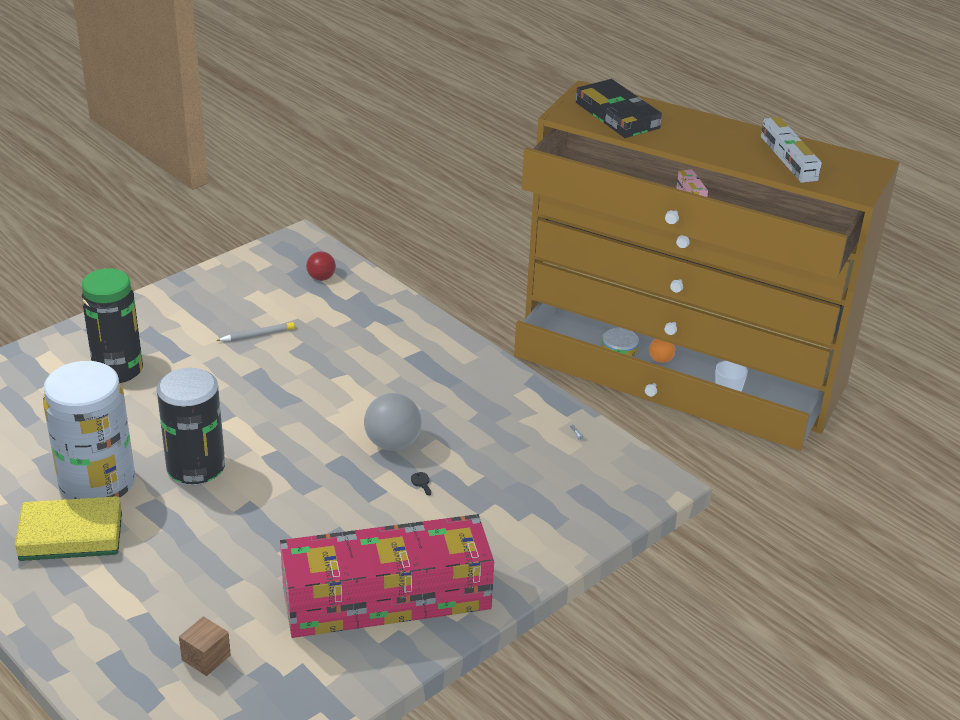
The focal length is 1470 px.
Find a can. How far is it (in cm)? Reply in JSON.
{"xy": [191, 425], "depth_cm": 159.6}
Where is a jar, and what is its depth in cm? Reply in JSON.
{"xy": [88, 431], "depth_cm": 155.1}
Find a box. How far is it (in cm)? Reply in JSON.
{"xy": [386, 575], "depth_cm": 145.4}
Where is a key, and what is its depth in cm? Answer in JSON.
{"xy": [421, 481], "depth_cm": 166.5}
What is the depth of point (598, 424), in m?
1.764
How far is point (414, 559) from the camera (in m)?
1.473
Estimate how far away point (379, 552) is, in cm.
147.9
